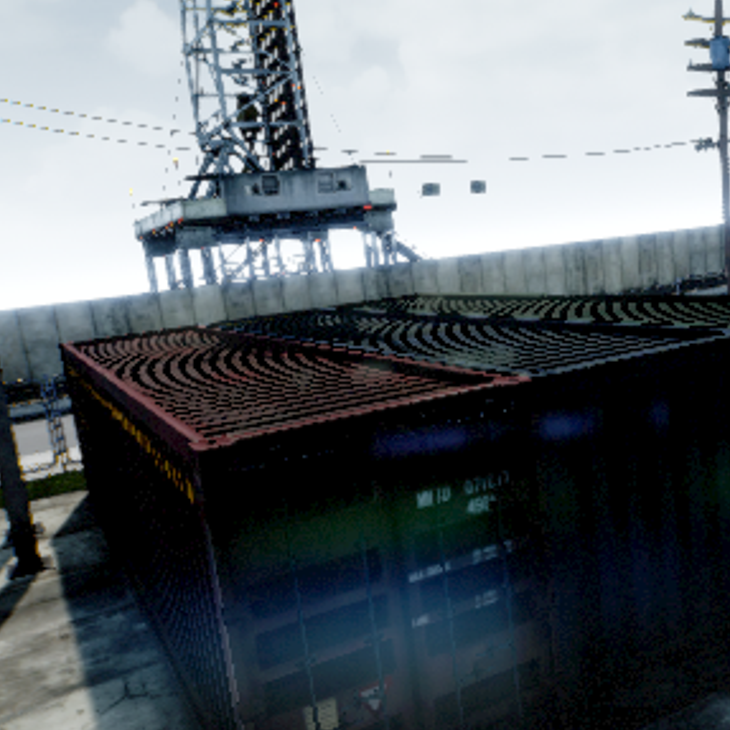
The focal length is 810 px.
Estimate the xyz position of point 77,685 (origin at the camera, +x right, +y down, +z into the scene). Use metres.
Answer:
(-2.96, 3.39, 8.81)

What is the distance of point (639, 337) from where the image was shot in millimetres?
8557

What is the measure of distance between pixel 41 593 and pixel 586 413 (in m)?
8.50

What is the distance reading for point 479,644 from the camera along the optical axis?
627 cm

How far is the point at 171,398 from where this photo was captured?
8.36 m

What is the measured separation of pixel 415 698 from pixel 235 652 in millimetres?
1534

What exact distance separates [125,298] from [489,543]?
2819 centimetres

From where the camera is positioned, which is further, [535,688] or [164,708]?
[164,708]

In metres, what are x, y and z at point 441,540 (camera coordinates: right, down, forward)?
(0.60, 1.33, 6.02)

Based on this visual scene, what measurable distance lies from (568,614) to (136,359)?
8.16 metres

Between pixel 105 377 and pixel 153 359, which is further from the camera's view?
pixel 153 359

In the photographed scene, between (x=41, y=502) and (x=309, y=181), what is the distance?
24809 millimetres

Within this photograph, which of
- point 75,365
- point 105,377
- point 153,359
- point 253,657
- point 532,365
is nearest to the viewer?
point 253,657

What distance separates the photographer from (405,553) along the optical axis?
5.95m

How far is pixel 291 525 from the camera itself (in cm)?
559

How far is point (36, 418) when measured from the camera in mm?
28596

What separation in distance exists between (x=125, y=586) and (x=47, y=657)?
1908mm

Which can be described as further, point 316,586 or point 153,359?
point 153,359

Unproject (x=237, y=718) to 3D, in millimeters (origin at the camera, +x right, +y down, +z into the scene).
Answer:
(-848, 2451, 5650)

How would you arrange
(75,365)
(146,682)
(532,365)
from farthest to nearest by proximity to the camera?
(75,365), (146,682), (532,365)

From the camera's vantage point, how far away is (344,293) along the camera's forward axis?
3577 centimetres

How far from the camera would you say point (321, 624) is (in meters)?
5.77

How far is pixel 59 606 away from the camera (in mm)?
11074
